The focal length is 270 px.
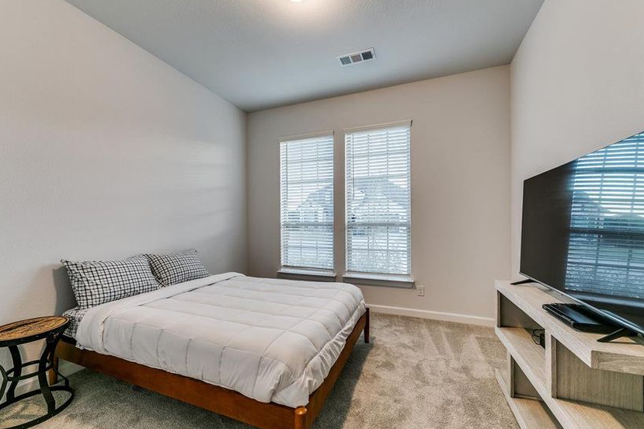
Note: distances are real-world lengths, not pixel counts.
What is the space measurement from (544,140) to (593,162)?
1.17 meters

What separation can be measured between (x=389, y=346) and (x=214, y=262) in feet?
7.88

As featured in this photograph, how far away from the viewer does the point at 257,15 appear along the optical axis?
2.28 metres

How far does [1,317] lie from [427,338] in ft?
11.2

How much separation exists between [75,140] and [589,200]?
341cm

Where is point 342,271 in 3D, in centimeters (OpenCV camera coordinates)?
(28, 79, 370)

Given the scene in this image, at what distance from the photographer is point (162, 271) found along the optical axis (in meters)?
2.56

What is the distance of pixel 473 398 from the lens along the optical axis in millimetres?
1834

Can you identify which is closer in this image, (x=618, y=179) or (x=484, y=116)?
(x=618, y=179)

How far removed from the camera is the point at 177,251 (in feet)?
10.0

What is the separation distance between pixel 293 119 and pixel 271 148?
54 cm

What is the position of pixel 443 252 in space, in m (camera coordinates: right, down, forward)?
(1.45, 0.46, 3.26)

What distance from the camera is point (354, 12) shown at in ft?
7.44

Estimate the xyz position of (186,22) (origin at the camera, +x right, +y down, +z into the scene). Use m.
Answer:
(-1.18, -1.66, 2.36)

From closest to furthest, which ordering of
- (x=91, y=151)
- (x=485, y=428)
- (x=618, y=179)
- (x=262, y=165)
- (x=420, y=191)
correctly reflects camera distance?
(x=618, y=179) → (x=485, y=428) → (x=91, y=151) → (x=420, y=191) → (x=262, y=165)

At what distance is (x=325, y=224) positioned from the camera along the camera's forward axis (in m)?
3.83

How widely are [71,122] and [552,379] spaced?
3.53 metres

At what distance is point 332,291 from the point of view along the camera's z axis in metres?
2.33

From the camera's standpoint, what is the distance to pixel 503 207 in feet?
10.1

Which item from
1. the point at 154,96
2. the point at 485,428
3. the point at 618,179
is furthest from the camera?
the point at 154,96

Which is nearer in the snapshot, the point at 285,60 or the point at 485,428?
the point at 485,428

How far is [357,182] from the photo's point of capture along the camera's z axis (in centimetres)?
365

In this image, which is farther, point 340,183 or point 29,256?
point 340,183
